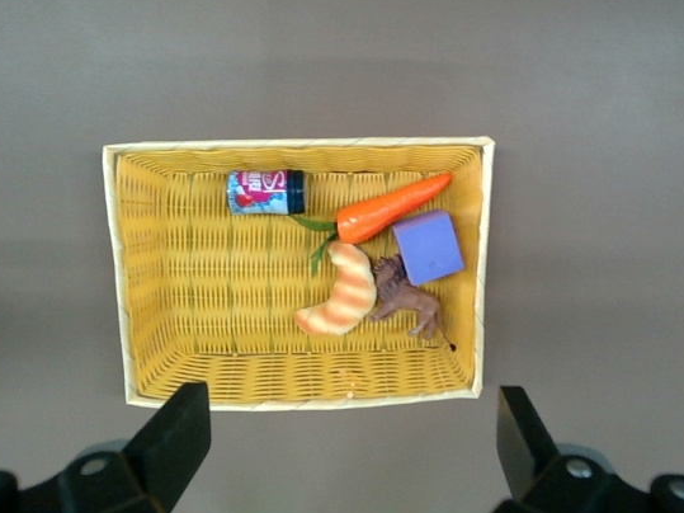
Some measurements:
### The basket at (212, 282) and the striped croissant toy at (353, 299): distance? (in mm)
approximately 167 millimetres

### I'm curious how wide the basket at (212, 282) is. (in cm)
approximately 38.4 centimetres

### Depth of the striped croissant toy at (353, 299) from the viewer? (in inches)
approximately 21.5 inches

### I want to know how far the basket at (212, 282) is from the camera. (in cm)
approximately 56.7 centimetres

